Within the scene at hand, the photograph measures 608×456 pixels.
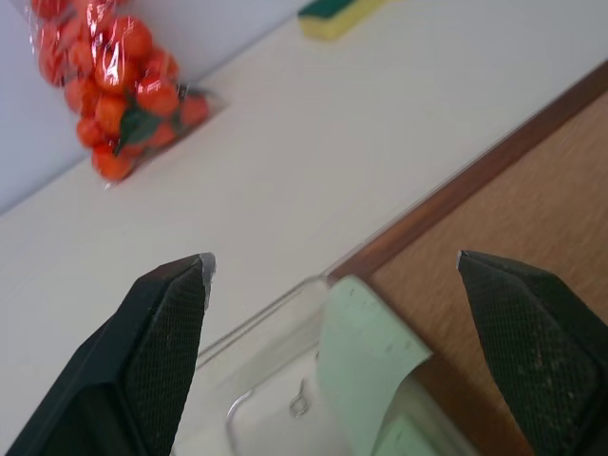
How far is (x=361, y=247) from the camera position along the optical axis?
0.795ft

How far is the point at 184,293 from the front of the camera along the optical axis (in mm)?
82

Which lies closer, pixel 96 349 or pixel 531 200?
pixel 96 349

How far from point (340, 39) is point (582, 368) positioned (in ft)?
1.521

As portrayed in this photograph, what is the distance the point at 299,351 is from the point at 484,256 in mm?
141

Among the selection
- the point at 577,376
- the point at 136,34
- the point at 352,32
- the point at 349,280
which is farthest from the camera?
the point at 352,32

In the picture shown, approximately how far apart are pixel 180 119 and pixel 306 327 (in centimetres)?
30.3

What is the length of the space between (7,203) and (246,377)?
0.485 meters

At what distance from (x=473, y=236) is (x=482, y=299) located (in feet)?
0.431

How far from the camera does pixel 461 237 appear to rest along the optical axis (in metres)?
0.214

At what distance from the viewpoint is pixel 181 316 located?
0.080 m

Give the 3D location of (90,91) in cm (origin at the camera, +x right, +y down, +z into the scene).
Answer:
(-22.5, -14.6, 39.0)

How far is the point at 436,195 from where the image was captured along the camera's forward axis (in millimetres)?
237

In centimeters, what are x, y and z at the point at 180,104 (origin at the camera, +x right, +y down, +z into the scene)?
(-13.7, -13.8, 41.0)

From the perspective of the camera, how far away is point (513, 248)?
7.80 inches

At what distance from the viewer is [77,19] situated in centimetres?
37.7

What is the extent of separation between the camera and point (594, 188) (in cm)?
20.1

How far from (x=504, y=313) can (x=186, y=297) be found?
0.231 feet

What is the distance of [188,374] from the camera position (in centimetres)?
8.2

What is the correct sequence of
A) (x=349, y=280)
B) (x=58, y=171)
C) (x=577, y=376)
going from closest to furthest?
(x=577, y=376) < (x=349, y=280) < (x=58, y=171)

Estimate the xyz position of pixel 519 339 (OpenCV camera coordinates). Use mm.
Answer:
(44, 23, 76)

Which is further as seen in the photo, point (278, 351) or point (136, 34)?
point (136, 34)

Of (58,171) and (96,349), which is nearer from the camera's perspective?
(96,349)
